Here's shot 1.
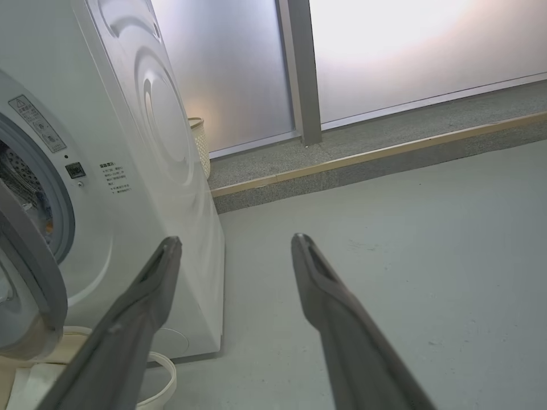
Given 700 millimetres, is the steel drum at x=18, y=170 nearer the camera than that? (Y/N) Y
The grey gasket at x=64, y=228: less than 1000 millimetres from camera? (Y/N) Y
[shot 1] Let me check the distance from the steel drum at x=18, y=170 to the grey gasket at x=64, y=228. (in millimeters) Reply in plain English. Straight-line distance, the steel drum at x=18, y=170 to the grey gasket at x=64, y=228: 122 millimetres.
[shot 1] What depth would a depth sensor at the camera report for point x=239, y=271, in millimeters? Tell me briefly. Point x=239, y=271 appears at a camera distance of 901 millimetres.
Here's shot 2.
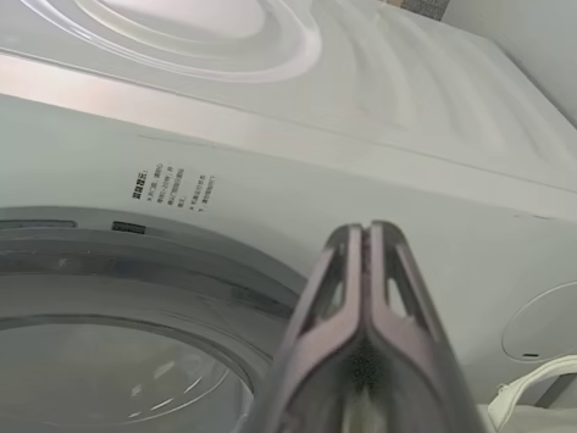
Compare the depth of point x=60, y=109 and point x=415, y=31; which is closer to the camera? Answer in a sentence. When point x=60, y=109 and point x=415, y=31 are compared by distance to the camera, the closer is point x=60, y=109.
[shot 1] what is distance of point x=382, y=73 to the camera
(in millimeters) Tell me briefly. The camera depth at point x=382, y=73 is 1414 millimetres.
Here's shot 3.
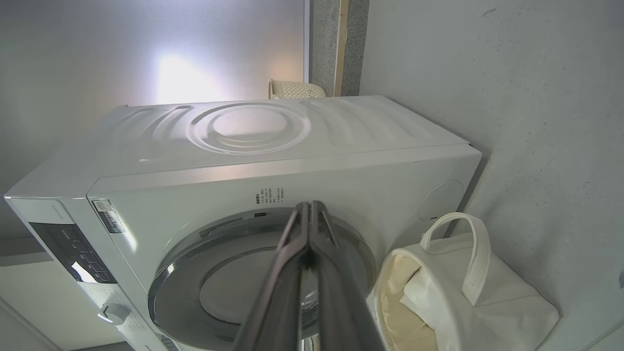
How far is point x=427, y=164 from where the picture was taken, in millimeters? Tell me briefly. The image puts point x=427, y=164 at a depth of 475 millimetres.
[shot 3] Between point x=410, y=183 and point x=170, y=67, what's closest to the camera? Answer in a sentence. Between point x=410, y=183 and point x=170, y=67, the one more in the foreground is point x=410, y=183.
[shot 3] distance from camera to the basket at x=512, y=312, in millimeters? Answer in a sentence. Measured from the camera, the basket at x=512, y=312 is 379 millimetres away.
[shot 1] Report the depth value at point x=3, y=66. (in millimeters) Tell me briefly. Along the camera's viewing axis, point x=3, y=66 is 301 millimetres out.
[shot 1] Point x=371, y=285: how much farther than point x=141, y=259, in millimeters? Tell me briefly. The extra depth of point x=371, y=285 over point x=141, y=259 is 312 millimetres.
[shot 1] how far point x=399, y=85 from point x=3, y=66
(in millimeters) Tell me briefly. The distance separating point x=399, y=85 and point x=3, y=66 is roughly 1556 millimetres.
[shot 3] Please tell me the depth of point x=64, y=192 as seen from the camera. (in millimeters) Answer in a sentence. The estimated depth of point x=64, y=192 from the camera is 348 millimetres.
